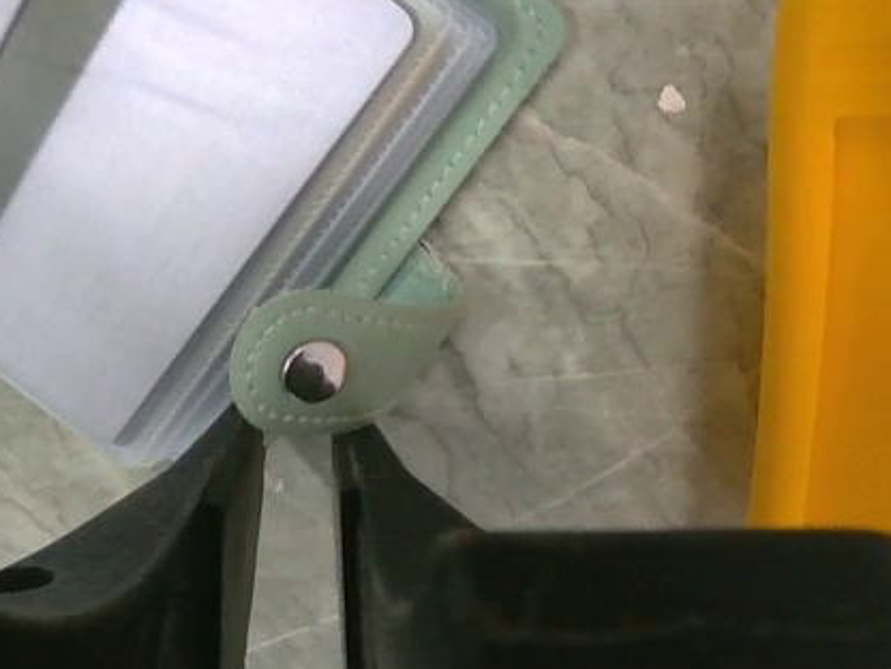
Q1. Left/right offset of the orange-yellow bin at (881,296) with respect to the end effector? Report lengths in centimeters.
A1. 6.9 cm right or so.

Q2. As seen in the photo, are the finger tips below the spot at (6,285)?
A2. Yes.

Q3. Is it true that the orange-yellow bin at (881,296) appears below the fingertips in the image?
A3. No.

